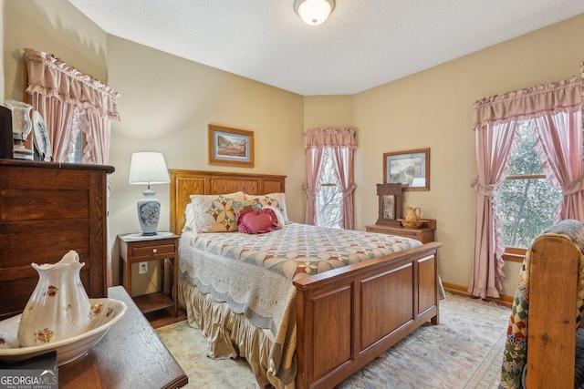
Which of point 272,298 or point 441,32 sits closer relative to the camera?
point 272,298

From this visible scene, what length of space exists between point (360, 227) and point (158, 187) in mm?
3045

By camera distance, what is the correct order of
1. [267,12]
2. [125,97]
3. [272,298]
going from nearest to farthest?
[272,298], [267,12], [125,97]

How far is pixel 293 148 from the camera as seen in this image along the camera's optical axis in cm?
447

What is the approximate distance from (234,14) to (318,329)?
269 cm

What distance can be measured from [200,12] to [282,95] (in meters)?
2.00

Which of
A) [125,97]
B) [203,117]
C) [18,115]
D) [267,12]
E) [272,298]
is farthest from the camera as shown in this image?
[203,117]

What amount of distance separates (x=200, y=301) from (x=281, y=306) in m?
1.18

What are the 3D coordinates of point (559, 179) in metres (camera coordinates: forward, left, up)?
(2.59, -2.58, 0.14)

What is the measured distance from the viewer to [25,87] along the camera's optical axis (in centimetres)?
199

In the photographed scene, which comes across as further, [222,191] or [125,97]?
[222,191]

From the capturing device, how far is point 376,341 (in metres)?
1.90

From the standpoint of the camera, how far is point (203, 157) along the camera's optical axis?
3.46 m

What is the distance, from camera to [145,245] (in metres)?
2.51

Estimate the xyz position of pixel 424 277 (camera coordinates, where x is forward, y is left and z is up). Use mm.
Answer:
(2354, -1163, -728)

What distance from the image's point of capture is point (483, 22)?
262 cm

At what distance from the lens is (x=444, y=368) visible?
189cm

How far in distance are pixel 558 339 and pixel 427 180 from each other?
2.96 m

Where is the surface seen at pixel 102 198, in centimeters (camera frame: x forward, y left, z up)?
(101, 71, -1)

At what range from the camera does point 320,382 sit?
1518 millimetres

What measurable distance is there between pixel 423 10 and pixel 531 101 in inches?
58.1

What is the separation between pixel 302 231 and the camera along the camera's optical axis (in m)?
2.92

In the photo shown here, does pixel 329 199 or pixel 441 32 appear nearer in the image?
pixel 441 32
